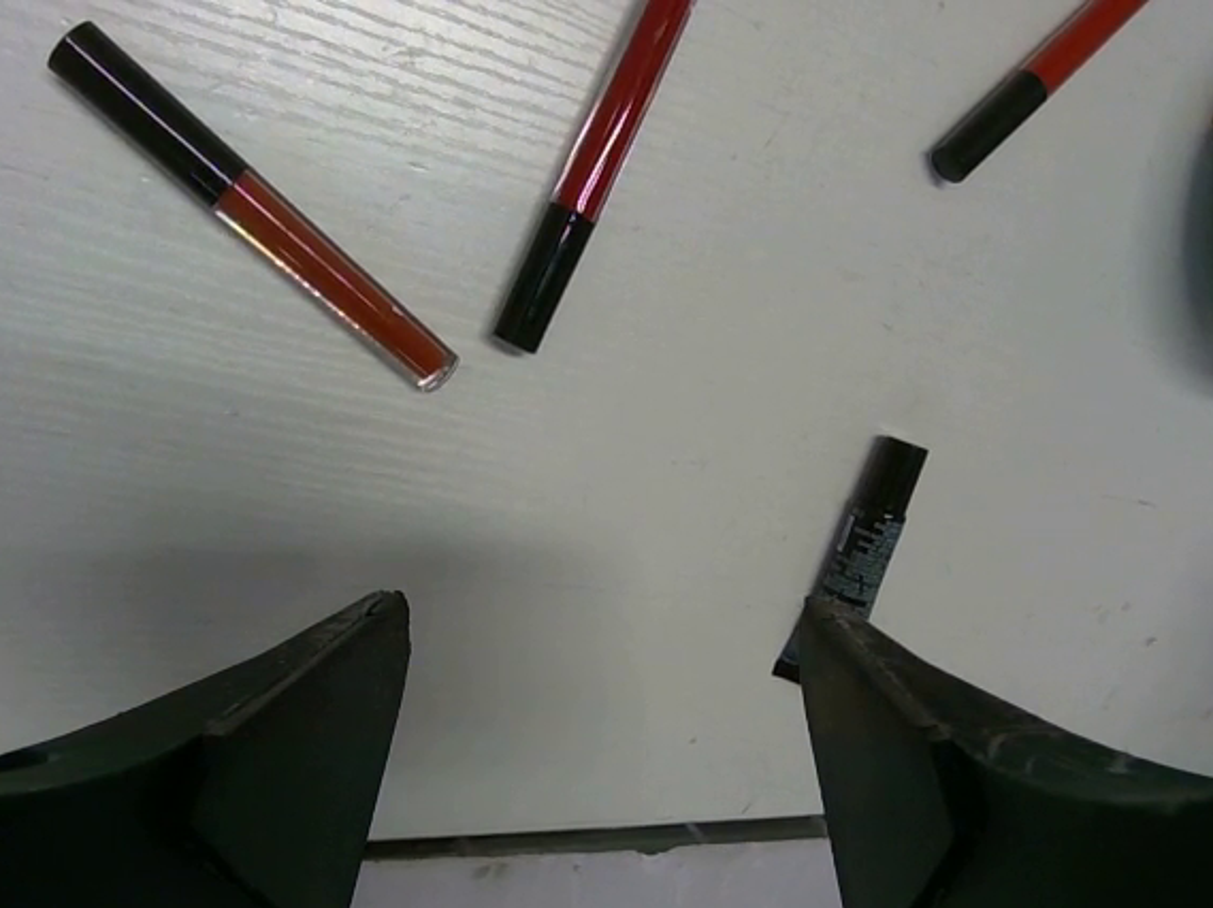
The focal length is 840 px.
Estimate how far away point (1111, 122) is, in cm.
29.4
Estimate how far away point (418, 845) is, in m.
0.28
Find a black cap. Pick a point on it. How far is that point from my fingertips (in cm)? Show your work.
Where the fingertips would meet: pixel (599, 614), depth ≈ 14.9 cm
Black cap: pixel (88, 62), depth ≈ 16.9 cm
Ahead = object depth − fingertip depth = 16.9 − 14.9 = 2.0 cm
Right of the fingertips ≈ -10.5 cm
Down from the fingertips ≈ -11.0 cm
Distance = √(ahead² + right² + down²) = √(2.0² + (-10.5)² + (-11.0)²) = 15.3 cm
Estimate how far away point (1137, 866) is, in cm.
5.1
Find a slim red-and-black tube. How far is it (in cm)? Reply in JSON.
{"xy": [990, 133], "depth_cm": 26.2}
